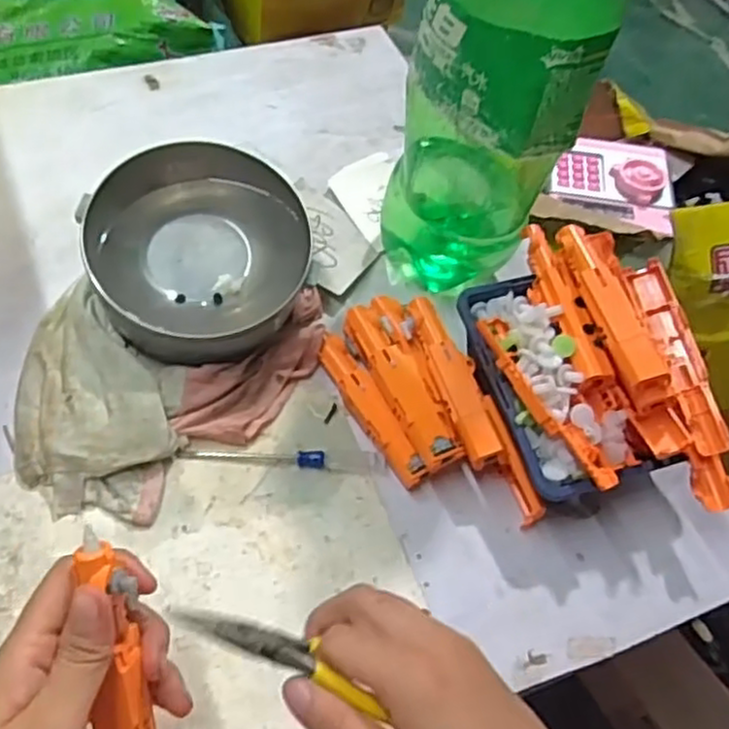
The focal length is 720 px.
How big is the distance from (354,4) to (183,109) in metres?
0.59

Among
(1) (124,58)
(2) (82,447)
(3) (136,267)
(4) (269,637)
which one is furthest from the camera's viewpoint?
(1) (124,58)

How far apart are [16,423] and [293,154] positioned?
1.026ft

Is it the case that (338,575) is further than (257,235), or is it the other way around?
(257,235)

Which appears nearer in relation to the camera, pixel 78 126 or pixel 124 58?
pixel 78 126

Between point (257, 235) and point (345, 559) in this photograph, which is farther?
point (257, 235)

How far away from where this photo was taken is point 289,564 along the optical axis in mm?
417

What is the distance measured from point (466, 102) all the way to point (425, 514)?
9.62 inches

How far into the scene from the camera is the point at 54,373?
1.451ft

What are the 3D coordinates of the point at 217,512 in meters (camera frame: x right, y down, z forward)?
(-0.088, 0.087, 0.428)

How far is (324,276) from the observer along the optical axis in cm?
51.9

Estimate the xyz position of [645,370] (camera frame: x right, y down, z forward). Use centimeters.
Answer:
(15.5, 0.2, 40.8)

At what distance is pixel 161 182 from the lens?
1.514 ft

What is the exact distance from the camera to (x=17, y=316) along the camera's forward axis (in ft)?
1.56

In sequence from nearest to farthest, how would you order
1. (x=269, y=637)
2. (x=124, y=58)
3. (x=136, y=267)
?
1. (x=269, y=637)
2. (x=136, y=267)
3. (x=124, y=58)

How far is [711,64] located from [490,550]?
1708mm

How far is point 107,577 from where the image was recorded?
0.28 m

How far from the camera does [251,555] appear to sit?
41.7cm

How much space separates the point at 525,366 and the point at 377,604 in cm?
17.8

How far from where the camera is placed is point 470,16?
362mm

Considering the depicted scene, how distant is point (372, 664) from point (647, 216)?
54.0 cm

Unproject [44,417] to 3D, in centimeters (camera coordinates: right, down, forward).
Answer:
(-19.7, 3.2, 43.1)

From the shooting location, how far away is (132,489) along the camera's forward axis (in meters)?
0.42
